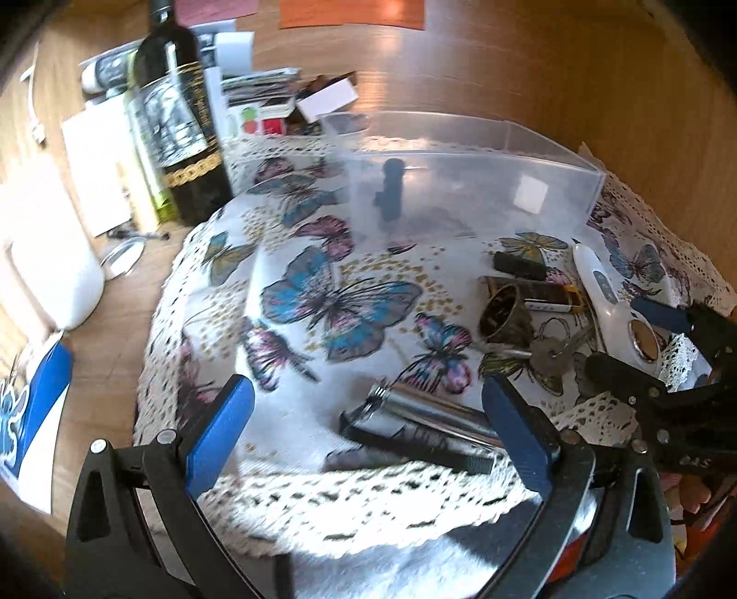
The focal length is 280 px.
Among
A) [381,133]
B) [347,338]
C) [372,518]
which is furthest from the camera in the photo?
[381,133]

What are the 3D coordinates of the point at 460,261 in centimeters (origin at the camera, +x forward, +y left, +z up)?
(19.0, -6.4, 2.5)

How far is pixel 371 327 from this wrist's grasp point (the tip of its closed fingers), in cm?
2.9

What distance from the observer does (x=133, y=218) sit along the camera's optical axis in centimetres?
23.0

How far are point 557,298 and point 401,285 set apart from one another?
106 millimetres

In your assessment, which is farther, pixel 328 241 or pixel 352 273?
pixel 328 241

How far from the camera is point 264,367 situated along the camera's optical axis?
128 millimetres

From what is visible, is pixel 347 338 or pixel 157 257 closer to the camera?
pixel 347 338

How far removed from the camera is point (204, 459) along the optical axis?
6.2cm

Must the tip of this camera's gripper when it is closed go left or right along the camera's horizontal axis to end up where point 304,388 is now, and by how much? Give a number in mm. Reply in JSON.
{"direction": "left", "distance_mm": 30}

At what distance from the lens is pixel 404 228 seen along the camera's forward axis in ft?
0.631

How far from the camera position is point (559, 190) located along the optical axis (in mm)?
193

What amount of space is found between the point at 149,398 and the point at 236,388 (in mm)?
82

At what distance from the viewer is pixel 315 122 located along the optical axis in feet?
0.964

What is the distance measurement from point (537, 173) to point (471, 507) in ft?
0.715

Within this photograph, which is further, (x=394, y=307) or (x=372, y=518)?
(x=394, y=307)

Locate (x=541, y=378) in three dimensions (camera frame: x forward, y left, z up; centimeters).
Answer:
(12.8, -9.3, -4.3)

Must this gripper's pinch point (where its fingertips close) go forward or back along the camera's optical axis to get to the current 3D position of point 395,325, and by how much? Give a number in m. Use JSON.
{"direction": "forward", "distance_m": 0.024}

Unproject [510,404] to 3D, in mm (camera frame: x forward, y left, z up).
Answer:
(82, -48, -36)

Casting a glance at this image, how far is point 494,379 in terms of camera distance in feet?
0.322

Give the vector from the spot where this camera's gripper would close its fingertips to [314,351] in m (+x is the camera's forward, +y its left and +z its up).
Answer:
(0.010, 0.027, 0.007)

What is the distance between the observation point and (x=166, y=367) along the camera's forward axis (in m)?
0.128

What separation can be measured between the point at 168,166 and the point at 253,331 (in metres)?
0.190

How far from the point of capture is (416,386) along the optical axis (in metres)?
0.129

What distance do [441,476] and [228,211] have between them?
0.854 feet

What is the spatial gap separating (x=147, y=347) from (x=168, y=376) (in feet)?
0.123

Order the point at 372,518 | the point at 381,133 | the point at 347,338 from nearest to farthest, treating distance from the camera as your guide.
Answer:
the point at 372,518
the point at 347,338
the point at 381,133
